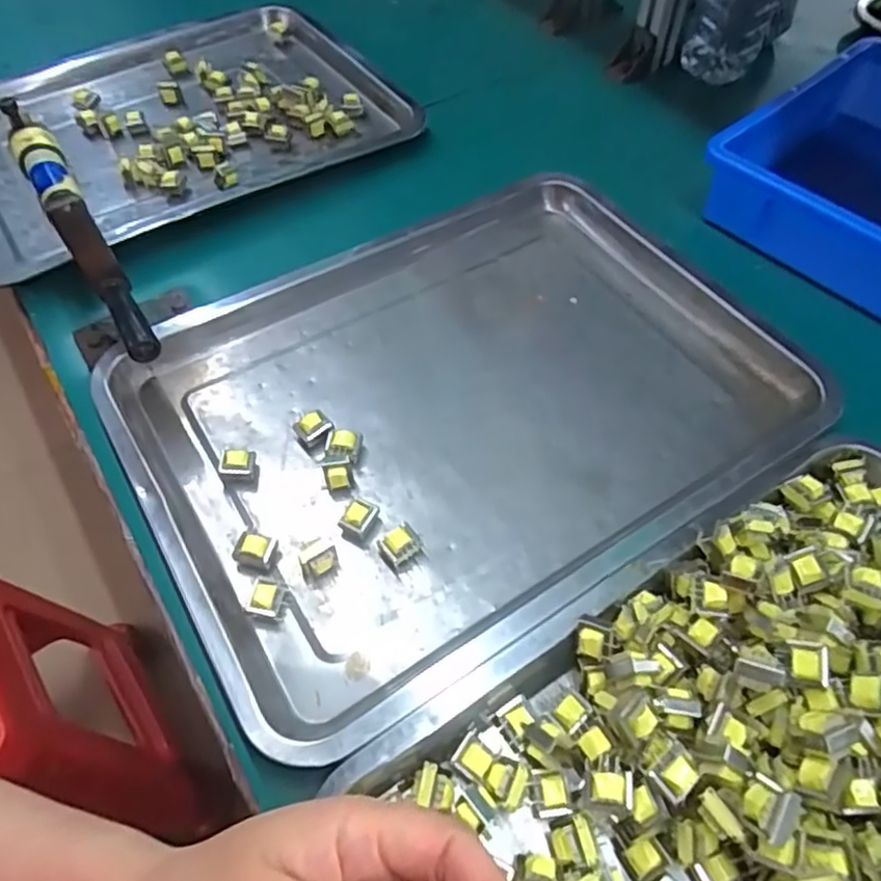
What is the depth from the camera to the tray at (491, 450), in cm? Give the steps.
Edge pixels: (247, 740), (815, 365)
Real size parallel to the image plane ≈ 43.6 cm
Size in the image = √((815 - 247)² + (740 - 365)²) = 681 px
Focal length ≈ 660 px
Distance from the camera = focal length · real size / size in the image = 660 · 43.6 / 681 = 42.3 cm
